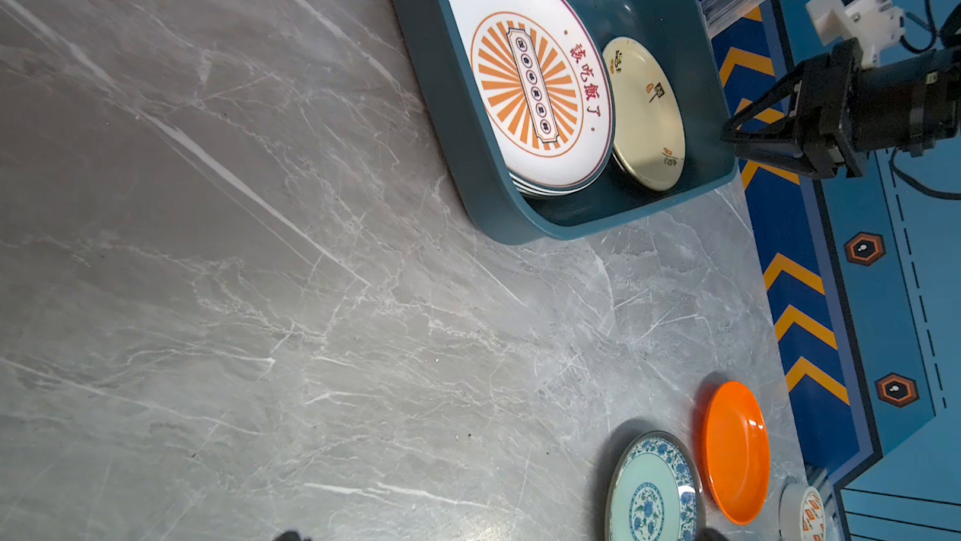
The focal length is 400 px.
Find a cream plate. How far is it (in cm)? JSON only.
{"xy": [647, 128], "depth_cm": 44.7}
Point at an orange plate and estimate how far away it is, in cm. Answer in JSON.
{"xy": [734, 440], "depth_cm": 48.8}
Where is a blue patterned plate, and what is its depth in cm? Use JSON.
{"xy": [655, 514], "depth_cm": 38.9}
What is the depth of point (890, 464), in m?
0.599
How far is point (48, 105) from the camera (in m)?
0.181
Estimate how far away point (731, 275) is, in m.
0.552
